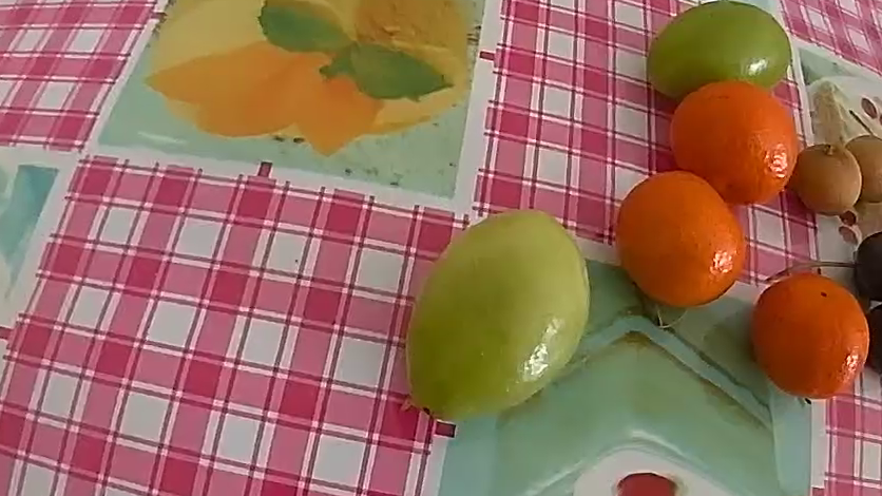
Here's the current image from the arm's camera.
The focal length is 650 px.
How much jaw opening does the green fruit at (502, 304) require? Use mm. Just the number.
38
how long is the green fruit at (502, 304) actually, not in the image
Use mm. Just the number.
53
Compute the depth of the green fruit at (502, 304) in camera coordinates. Use mm. Just the number.
140
